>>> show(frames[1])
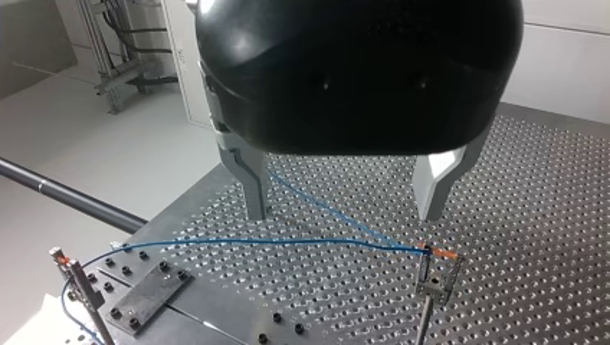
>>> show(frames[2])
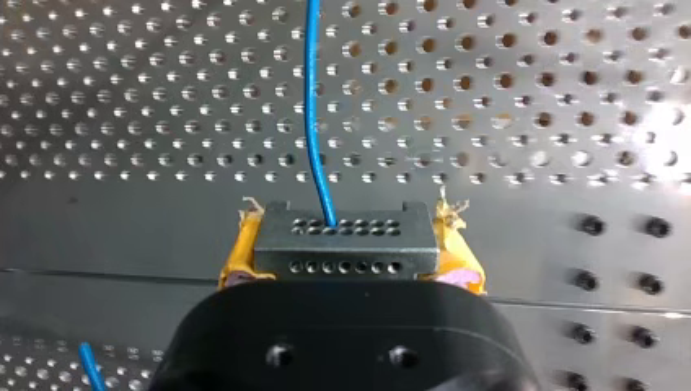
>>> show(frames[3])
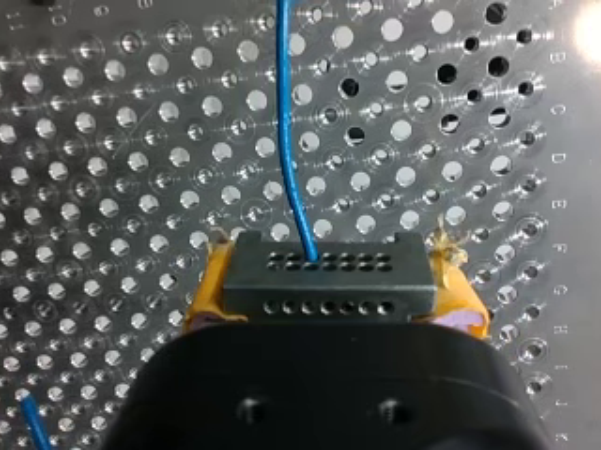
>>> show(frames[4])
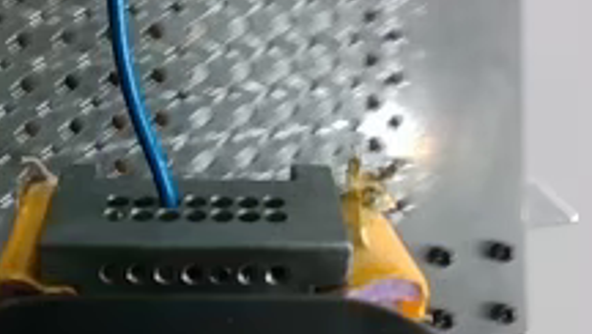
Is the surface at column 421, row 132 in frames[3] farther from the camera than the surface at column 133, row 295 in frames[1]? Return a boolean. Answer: False
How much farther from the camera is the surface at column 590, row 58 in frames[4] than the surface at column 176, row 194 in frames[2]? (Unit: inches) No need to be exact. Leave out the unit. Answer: 5
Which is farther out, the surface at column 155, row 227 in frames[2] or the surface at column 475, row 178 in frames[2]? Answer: surface at column 155, row 227 in frames[2]
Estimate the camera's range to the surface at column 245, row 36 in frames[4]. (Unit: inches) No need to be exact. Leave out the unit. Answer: 15
